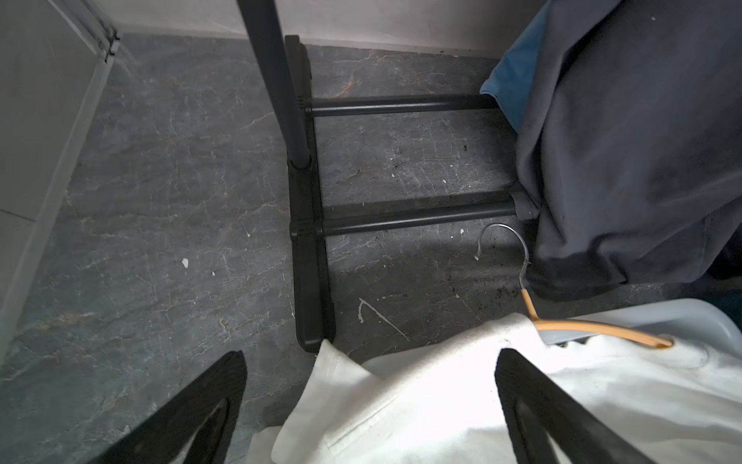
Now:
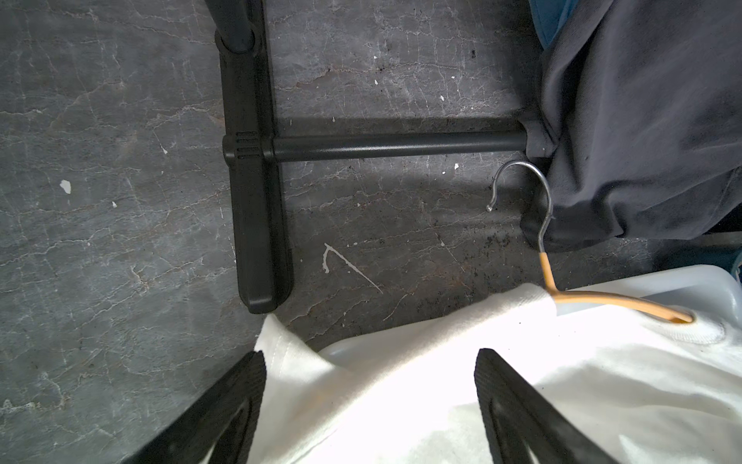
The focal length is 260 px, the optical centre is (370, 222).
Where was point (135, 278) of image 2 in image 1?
[221, 328]
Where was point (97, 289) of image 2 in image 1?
[196, 336]
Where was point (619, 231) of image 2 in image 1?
[621, 278]
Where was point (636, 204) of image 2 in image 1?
[629, 253]
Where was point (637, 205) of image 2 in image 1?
[630, 253]
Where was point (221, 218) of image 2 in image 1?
[283, 280]
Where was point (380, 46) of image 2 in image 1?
[394, 151]
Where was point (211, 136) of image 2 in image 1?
[279, 222]
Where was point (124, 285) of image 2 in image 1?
[214, 334]
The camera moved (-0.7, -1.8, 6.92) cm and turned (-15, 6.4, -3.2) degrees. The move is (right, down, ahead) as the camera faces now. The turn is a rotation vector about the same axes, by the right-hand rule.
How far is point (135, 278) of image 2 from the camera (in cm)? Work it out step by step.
Match in image 1: (221, 328)
Lens distortion: small
Without the rotation = (221, 328) rotated by (15, -6.4, 3.2) degrees = (187, 250)
Shift in x = 187 - 135 = 52 px
Pixels from centre = 187 - 370 = -183 px
Depth = (focal length · move right - pixels from centre · move ahead) / shift = (260 · (-0.7) - (-183) · 6.92) / 52 = (-182 - (-1266.36)) / 52 = 1084.36 / 52 = 20.9 cm
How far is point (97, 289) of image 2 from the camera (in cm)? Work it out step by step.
Match in image 1: (196, 336)
Lens distortion: small
Without the rotation = (196, 336) rotated by (15, -6.4, 3.2) degrees = (161, 257)
Shift in x = 161 - 97 = 64 px
Pixels from centre = 161 - 370 = -209 px
Depth = (focal length · move right - pixels from centre · move ahead) / shift = (260 · (-0.7) - (-209) · 6.92) / 64 = (-182 - (-1446.28)) / 64 = 1264.28 / 64 = 19.8 cm
